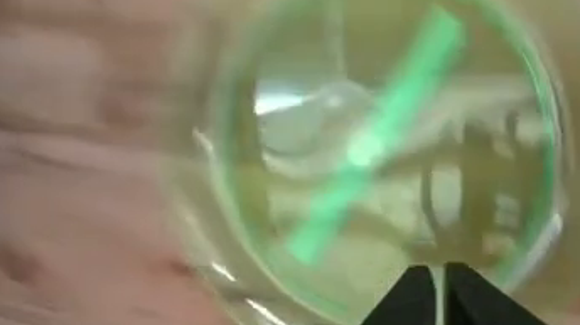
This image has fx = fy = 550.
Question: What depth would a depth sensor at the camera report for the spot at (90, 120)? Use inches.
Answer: 10.5

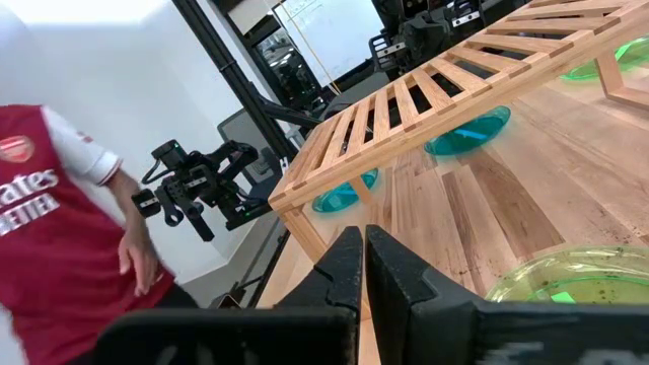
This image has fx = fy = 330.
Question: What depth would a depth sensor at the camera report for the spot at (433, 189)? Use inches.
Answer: 19.9

